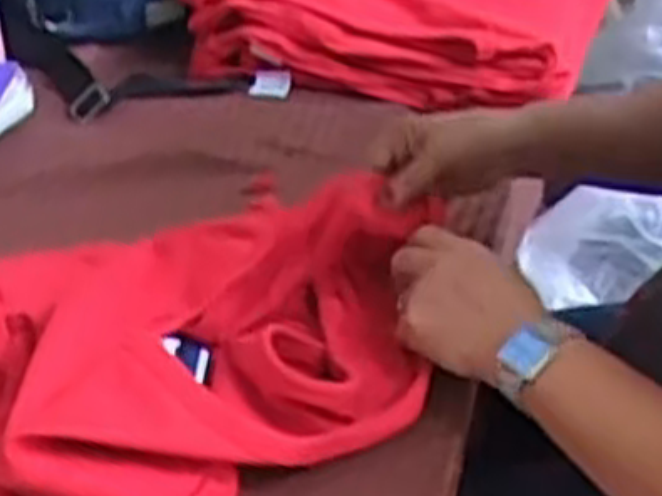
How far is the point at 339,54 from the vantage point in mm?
1111

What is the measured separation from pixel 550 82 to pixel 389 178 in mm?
289

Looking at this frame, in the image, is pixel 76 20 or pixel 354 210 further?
pixel 76 20

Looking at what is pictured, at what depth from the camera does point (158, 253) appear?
0.822m

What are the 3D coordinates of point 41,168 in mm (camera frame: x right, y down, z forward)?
(-244, -67, 1049)

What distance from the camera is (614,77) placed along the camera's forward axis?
127.8 cm

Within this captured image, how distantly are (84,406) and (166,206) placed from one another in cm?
39.1

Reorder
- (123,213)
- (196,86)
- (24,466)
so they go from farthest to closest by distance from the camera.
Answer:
(196,86)
(123,213)
(24,466)

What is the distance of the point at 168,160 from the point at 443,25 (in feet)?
0.938

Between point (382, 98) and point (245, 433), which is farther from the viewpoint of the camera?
point (382, 98)

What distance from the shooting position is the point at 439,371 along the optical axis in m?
0.758

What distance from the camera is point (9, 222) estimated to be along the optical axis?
1.016 metres

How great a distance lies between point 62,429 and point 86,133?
49.0 cm

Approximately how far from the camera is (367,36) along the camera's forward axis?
1.120 meters

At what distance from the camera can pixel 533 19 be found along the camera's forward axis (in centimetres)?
114.2

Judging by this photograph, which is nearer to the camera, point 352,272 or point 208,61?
point 352,272

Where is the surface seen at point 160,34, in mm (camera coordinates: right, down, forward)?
(-164, -205, 1190)

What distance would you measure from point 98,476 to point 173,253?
0.217 meters

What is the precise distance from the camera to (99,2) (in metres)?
1.164

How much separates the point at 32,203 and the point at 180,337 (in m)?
0.307

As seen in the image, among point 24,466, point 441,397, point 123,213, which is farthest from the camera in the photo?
point 123,213

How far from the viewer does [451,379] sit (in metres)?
0.754

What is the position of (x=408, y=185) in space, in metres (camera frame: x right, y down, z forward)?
(0.052, -0.042, 0.842)
